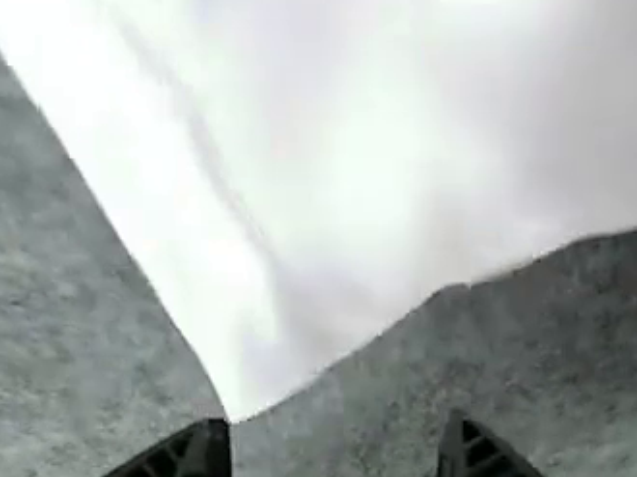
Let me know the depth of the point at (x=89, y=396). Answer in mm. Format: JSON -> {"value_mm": 195}
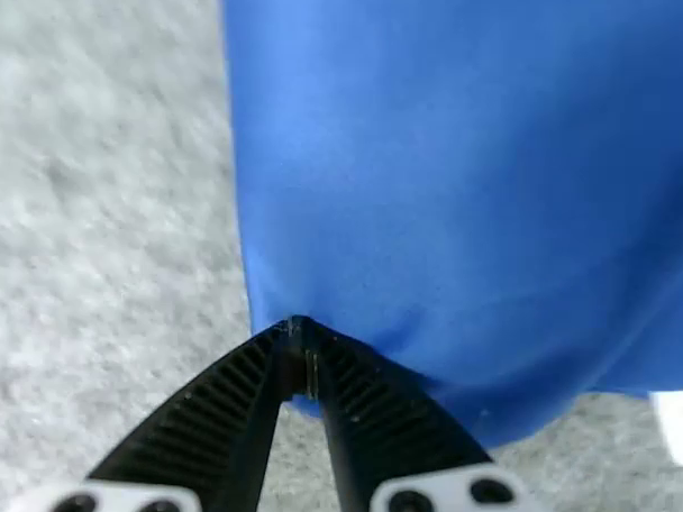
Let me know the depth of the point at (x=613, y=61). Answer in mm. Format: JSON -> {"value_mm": 110}
